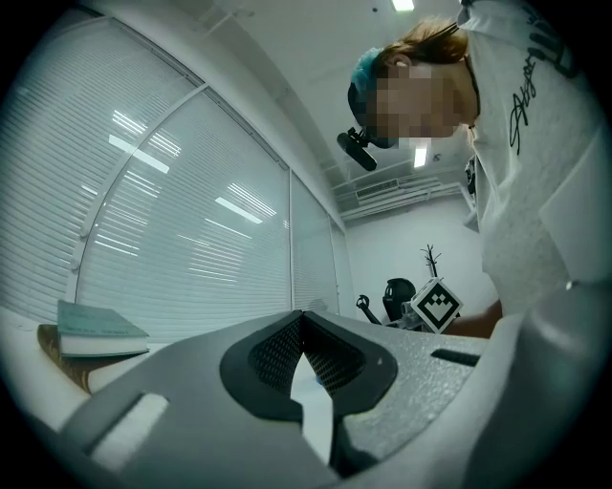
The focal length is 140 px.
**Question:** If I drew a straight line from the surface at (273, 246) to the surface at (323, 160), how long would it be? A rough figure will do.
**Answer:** ~2.4 m

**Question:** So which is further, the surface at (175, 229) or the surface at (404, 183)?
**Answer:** the surface at (404, 183)

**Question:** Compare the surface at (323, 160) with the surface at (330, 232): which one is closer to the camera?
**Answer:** the surface at (330, 232)

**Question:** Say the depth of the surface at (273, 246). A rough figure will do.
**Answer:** ~1.0 m

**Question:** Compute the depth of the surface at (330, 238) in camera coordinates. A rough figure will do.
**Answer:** ~2.1 m

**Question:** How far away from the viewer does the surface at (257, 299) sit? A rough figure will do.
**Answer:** ~0.7 m

